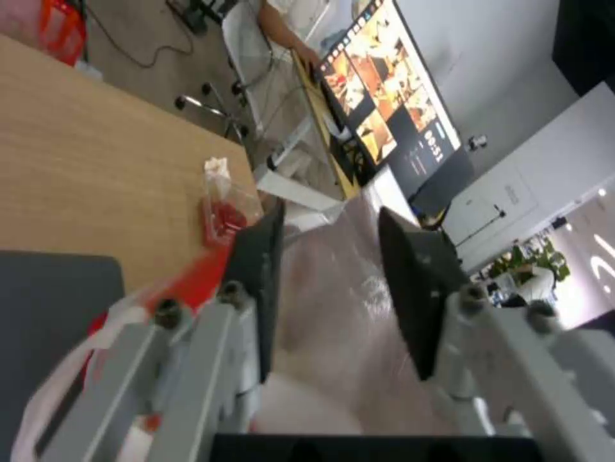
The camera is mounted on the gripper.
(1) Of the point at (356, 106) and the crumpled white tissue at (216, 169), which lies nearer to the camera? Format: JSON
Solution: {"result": "crumpled white tissue at (216, 169)"}
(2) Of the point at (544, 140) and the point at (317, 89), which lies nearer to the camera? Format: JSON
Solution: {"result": "point at (317, 89)"}
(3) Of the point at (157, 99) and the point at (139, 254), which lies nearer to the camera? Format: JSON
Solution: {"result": "point at (139, 254)"}
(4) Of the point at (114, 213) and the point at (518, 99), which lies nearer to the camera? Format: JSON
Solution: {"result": "point at (114, 213)"}
